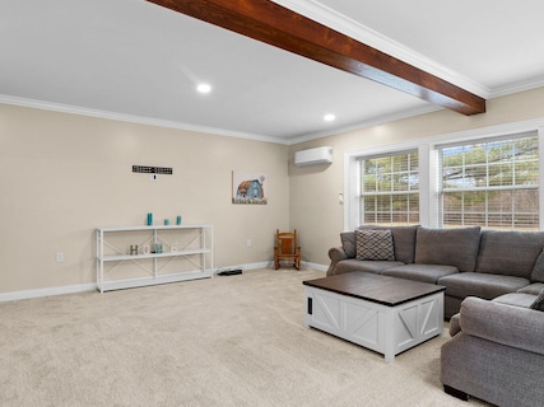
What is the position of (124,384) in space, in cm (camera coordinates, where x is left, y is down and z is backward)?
(97, 118, -216)

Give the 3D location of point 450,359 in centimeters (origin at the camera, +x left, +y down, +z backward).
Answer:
(-106, 95, -221)

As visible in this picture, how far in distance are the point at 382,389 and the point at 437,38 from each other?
2.82m

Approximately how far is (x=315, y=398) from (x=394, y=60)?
2.87m

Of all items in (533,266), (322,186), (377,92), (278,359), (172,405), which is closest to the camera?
(172,405)

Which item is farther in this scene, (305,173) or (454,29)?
(305,173)

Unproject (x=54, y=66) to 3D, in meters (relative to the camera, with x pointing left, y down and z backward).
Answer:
(2.15, -1.34, -3.25)

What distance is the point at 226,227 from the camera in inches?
240

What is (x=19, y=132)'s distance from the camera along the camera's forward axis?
163 inches

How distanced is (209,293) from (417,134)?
369 cm

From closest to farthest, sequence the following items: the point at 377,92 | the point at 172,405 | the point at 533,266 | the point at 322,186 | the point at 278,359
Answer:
the point at 172,405, the point at 278,359, the point at 533,266, the point at 377,92, the point at 322,186

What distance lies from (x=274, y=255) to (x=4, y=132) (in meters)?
4.50

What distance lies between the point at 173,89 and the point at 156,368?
9.82ft

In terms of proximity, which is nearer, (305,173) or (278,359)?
(278,359)

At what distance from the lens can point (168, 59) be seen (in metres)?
3.22

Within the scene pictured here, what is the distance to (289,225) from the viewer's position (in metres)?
7.04

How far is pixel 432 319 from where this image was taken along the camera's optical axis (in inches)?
123

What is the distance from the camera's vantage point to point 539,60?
12.1ft

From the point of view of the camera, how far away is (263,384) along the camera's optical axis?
7.33ft

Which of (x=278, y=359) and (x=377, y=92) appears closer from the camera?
(x=278, y=359)

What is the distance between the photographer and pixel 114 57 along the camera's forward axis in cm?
314

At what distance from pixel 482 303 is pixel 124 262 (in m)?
4.35

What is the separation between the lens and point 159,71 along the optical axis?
349 cm
